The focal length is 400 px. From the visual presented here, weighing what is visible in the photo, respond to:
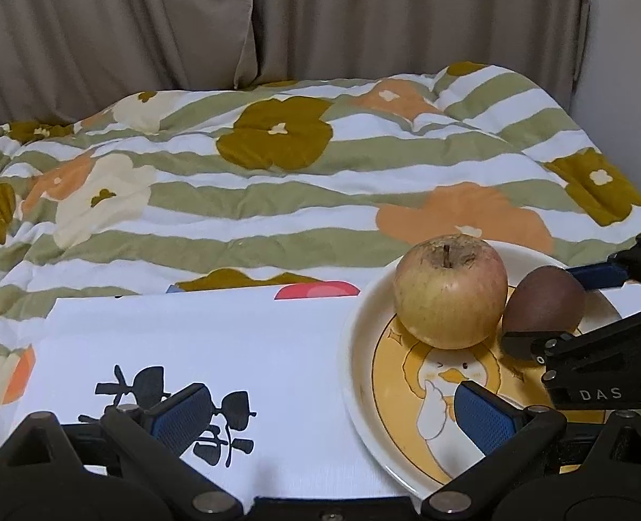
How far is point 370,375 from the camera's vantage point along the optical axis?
0.769ft

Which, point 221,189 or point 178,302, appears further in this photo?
point 221,189

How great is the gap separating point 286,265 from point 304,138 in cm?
32.0

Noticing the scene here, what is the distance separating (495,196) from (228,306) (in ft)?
1.726

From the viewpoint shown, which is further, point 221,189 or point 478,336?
point 221,189

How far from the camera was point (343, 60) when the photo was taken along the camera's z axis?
1.121 meters

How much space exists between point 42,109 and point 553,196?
1570 millimetres

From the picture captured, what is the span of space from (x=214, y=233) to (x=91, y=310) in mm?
367

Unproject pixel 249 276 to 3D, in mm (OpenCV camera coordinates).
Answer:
(-105, 23, 585)

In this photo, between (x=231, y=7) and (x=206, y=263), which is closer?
(x=206, y=263)

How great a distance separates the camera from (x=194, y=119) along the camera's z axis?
0.954 m

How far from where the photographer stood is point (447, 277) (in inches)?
8.50

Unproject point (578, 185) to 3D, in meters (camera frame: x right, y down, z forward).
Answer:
(0.519, -0.164, 0.680)

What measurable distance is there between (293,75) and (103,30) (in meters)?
0.629

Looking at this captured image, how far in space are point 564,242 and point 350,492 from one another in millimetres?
555

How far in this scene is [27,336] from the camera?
20.87 inches

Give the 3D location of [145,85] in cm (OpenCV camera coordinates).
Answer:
(-55.0, -56.2, 109.0)

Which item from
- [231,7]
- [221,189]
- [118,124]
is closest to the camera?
[221,189]

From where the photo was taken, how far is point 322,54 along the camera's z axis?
1.098 m

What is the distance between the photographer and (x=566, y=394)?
14.9 cm

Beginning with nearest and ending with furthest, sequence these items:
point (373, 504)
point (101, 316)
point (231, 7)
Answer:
point (373, 504) → point (101, 316) → point (231, 7)

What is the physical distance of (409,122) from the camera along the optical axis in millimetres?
837

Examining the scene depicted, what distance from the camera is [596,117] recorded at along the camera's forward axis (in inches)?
39.06
